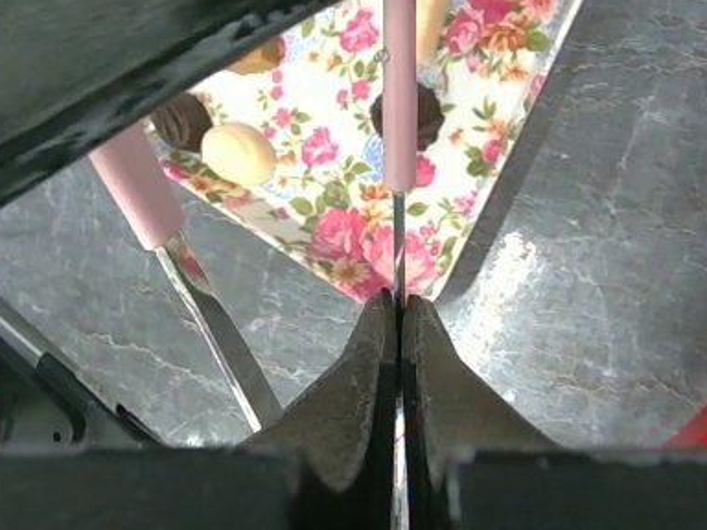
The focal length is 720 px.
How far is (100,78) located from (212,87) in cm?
28.5

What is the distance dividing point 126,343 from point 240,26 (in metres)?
0.342

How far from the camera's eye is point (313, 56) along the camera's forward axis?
319mm

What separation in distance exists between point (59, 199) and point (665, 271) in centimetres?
32.7

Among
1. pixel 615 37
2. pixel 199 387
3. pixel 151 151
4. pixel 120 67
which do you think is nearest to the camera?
pixel 120 67

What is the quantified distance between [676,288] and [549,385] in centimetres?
6.1

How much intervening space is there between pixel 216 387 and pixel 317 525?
330mm

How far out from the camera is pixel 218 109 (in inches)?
13.82

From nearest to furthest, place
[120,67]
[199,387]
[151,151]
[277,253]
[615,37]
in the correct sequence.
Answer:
[120,67], [151,151], [615,37], [277,253], [199,387]

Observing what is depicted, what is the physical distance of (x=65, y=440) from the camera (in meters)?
0.411

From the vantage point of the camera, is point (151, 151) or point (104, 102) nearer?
point (104, 102)

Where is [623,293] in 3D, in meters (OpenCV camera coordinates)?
(0.100, 0.010, 0.259)

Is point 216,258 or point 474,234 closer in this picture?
point 474,234

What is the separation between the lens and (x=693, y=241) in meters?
0.245

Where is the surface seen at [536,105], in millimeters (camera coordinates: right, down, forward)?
(71, -62, 272)

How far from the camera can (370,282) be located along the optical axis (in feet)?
1.001

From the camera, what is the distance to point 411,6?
0.379 ft

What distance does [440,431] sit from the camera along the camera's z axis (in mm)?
82

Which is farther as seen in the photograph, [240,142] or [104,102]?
[240,142]

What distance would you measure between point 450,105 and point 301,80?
7.5 centimetres

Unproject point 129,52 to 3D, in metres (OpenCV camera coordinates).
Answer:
(-0.024, -0.023, 0.077)

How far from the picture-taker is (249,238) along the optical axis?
1.146 feet

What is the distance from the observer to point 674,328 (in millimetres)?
250
